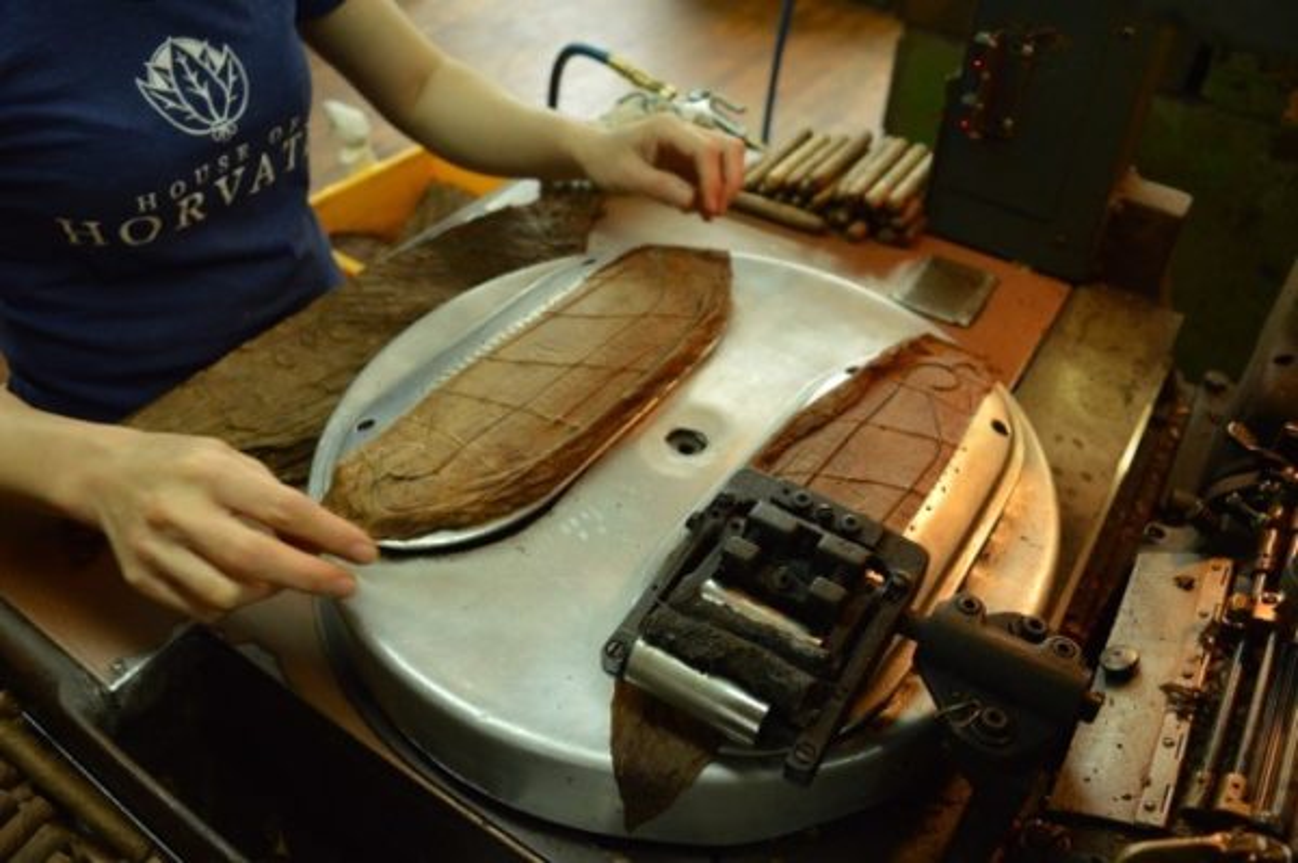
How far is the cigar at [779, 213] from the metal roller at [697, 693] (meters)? 0.639 m
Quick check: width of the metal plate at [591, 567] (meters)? 0.412 m
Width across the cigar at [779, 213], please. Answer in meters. 0.016 m
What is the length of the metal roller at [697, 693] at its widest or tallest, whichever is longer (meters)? 0.085 m
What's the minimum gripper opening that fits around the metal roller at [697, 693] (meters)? 0.024 m
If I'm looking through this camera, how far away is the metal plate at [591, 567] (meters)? 1.085 m
